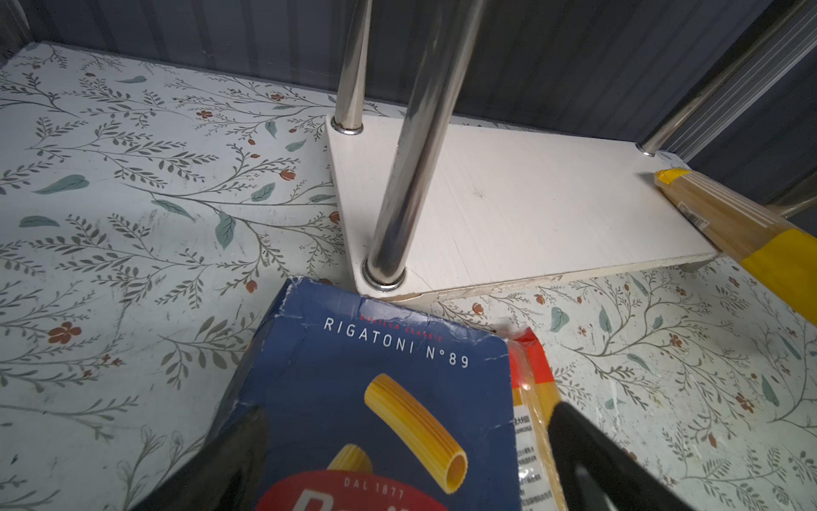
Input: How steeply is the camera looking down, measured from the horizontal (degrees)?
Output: 50
